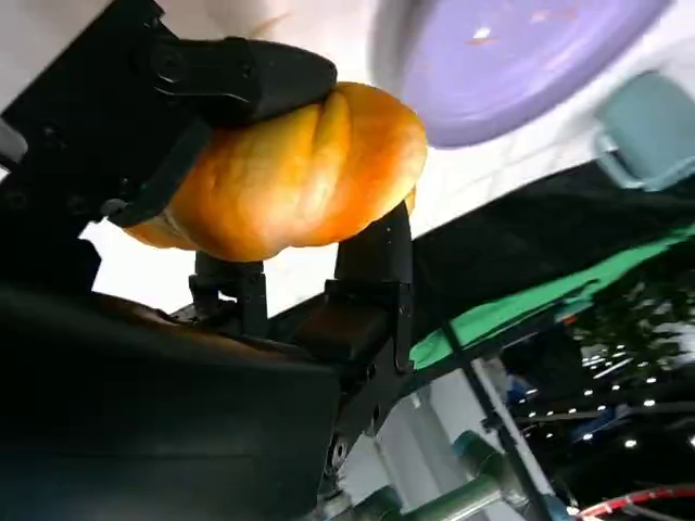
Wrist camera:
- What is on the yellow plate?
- The plate is purple, not yellow, and has only a few small specks on it.
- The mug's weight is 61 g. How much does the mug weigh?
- 61 g
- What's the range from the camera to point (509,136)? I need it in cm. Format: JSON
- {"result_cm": 39.1}
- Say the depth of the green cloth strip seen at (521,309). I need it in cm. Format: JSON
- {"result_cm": 91.8}
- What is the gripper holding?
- It is holding a golden-brown bread roll, shaped like a croissant.
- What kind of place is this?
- It looks like a large indoor space with a white-topped table and many small ceiling lights.
